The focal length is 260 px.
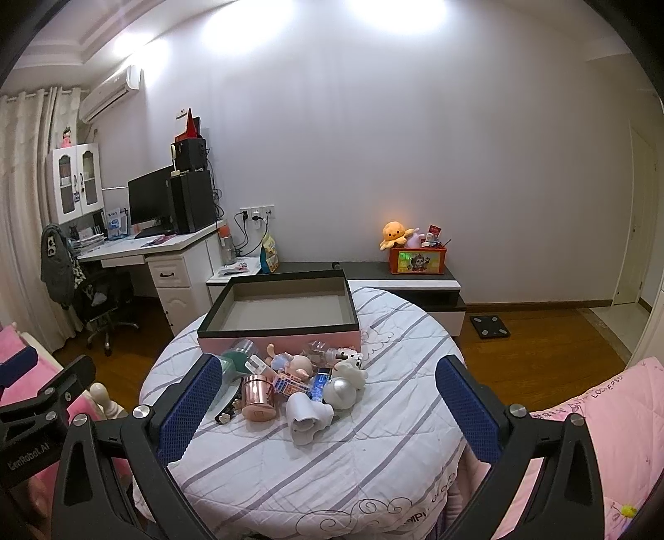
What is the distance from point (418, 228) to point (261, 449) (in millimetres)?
1535

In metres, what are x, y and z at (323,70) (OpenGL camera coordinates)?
(-0.022, 1.313, -1.163)

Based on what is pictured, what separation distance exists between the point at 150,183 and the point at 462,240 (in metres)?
2.203

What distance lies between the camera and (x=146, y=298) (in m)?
2.038

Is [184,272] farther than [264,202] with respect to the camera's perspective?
No

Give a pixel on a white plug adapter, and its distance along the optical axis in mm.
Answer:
(309,411), 266 mm

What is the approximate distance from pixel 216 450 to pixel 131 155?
2.336 metres

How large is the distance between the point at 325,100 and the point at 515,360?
1945 mm

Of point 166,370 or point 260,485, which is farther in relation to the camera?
point 166,370

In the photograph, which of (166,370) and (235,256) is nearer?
(166,370)

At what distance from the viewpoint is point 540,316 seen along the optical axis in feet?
5.064

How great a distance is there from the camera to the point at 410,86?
114.9 cm

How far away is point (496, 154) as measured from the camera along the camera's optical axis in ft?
4.067

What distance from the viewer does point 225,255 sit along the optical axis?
1.608 meters

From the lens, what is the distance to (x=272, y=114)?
1319 mm

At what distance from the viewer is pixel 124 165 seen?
151.9 cm

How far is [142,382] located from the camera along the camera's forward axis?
1.182 meters

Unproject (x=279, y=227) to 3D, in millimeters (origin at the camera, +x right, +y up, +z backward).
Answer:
(-310, 377, -1628)
